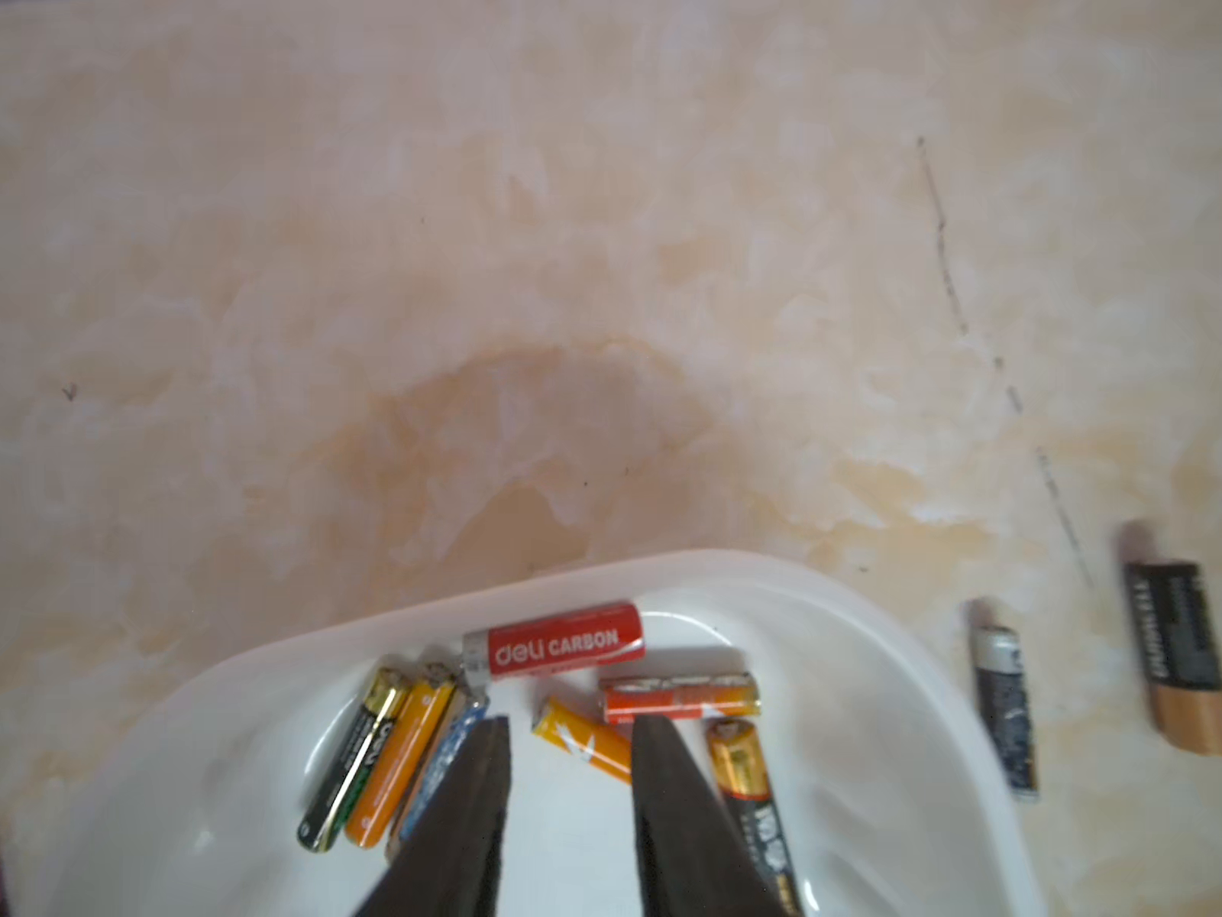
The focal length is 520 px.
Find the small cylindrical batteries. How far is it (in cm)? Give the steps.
Pixel: (557, 643)
Edge pixels: (462, 661), (642, 627)
Size in the image = sqrt((642 - 462)**2 + (661 - 627)**2) = 183 px
Real size ~ 5.0 cm
Depth = focal length * real size / size in the image = 520 * 5.0 / 183 = 14.2 cm
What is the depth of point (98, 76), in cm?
17.6
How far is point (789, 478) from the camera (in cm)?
16.2
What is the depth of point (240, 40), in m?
0.179
